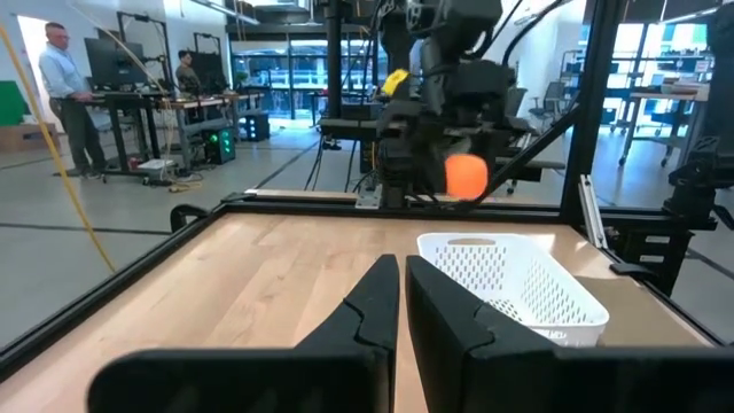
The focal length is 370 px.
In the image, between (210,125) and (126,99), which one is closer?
(126,99)

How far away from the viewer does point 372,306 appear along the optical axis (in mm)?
73

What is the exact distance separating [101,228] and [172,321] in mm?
3087

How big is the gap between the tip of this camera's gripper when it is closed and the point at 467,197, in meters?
0.342

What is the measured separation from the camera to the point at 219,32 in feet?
15.963

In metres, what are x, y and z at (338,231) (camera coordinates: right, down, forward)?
(-0.061, 0.040, 0.730)

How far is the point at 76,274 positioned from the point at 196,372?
285.7cm

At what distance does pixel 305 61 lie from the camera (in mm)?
4871

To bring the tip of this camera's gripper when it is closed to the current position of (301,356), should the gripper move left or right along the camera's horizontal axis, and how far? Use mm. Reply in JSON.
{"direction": "left", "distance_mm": 17}

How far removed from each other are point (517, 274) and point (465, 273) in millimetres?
67

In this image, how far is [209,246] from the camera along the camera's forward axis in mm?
660

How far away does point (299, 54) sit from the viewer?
15.934 feet

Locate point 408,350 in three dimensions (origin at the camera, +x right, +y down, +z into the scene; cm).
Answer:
(4.3, 15.4, 40.7)

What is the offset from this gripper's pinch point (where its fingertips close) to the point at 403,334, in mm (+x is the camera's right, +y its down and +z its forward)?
(29, 126, 325)

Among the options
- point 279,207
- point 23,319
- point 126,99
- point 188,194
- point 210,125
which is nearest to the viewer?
point 279,207

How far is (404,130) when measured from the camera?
41.6 cm

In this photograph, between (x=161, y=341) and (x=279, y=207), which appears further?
(x=279, y=207)

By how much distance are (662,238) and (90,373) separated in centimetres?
97.8

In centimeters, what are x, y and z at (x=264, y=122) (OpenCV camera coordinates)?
(-143.2, -119.8, 502.6)

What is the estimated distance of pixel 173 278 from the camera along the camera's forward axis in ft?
1.801

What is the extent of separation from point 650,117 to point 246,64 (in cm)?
506.0

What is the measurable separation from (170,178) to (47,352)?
13.438ft

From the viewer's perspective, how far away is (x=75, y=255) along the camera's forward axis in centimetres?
248.9

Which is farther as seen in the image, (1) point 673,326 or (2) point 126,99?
(2) point 126,99

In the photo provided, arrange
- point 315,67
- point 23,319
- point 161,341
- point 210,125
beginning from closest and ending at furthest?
point 161,341 < point 23,319 < point 210,125 < point 315,67

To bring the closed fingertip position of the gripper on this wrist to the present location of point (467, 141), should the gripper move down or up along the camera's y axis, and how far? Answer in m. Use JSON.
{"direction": "up", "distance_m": 0.098}

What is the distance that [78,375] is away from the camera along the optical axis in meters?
0.367
